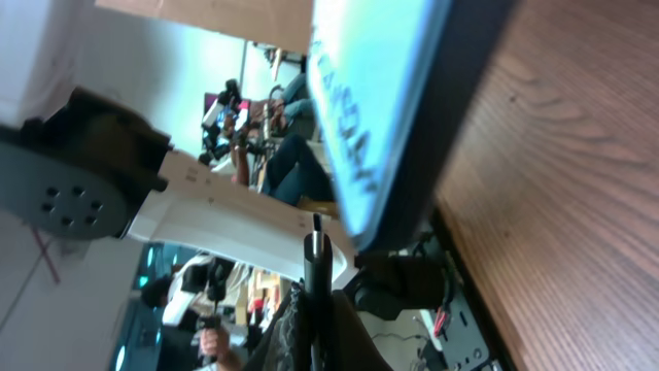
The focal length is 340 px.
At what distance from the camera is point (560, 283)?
0.288 meters

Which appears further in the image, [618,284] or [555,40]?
[555,40]

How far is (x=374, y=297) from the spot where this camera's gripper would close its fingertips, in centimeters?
25.1

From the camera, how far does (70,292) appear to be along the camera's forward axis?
14.273 feet

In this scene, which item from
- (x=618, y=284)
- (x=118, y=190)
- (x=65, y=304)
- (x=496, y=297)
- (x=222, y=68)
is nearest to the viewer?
(x=118, y=190)

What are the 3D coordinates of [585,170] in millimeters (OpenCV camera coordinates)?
(219, -11, 281)

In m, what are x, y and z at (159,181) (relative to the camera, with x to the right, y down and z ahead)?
(-0.115, -0.001, 0.229)

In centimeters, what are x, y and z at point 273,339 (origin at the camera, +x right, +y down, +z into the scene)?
(-1.0, 3.0, 6.5)

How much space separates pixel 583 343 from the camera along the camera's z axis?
26.6cm

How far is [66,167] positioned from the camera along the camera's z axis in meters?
0.195

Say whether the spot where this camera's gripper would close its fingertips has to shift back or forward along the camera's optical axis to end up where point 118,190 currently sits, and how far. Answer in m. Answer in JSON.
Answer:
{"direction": "forward", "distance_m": 0.116}

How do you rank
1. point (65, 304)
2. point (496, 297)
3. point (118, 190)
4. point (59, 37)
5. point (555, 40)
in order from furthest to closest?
point (65, 304) > point (496, 297) > point (555, 40) > point (118, 190) > point (59, 37)

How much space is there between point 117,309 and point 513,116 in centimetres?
549.1

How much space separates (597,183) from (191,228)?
326 mm

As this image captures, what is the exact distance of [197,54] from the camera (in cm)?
369.2

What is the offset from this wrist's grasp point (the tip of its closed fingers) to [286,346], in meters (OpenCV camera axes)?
(-0.007, -0.005, -0.033)

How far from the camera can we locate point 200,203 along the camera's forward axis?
0.819 feet

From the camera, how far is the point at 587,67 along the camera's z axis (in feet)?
0.946

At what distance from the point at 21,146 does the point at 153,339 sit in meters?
5.422

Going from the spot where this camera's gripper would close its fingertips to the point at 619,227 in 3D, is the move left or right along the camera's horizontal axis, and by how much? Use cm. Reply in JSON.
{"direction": "right", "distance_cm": 22.2}

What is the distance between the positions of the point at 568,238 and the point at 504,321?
110mm

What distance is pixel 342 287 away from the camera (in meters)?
0.322

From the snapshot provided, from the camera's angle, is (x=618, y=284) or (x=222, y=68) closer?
(x=618, y=284)

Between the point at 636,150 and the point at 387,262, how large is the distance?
22.9cm

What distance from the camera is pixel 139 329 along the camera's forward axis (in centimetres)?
457.9

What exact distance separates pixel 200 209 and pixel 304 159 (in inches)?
66.62
